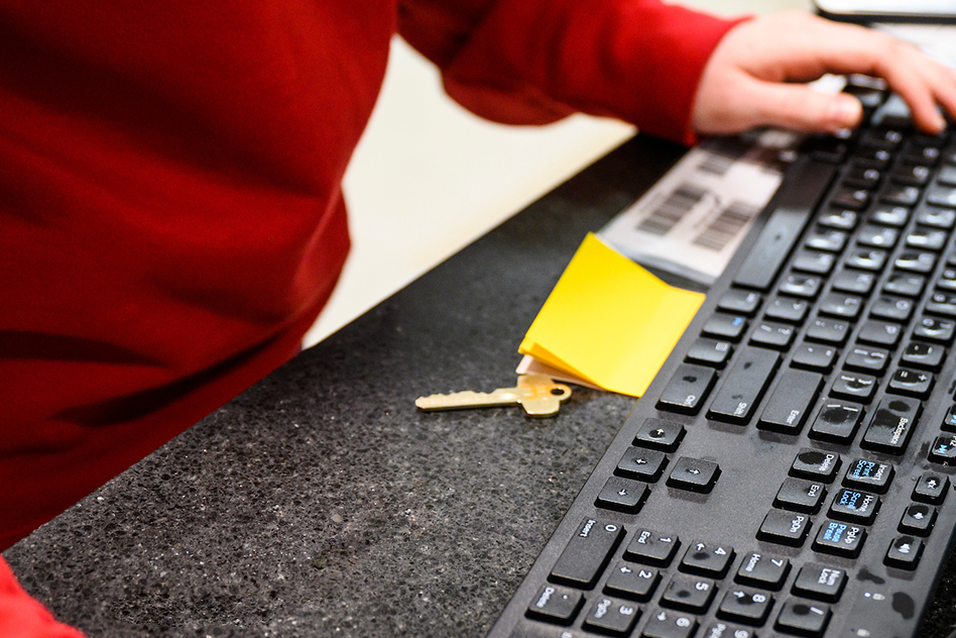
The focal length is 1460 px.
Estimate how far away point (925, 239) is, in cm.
58.1
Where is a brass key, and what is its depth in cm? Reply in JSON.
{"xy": [520, 394], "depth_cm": 54.8}
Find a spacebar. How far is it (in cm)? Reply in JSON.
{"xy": [785, 223], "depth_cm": 60.3}
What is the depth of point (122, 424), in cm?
62.6
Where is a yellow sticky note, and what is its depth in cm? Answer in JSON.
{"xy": [609, 321], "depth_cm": 57.4}
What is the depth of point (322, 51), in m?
0.613
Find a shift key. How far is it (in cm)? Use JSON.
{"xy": [743, 386], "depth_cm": 51.8}
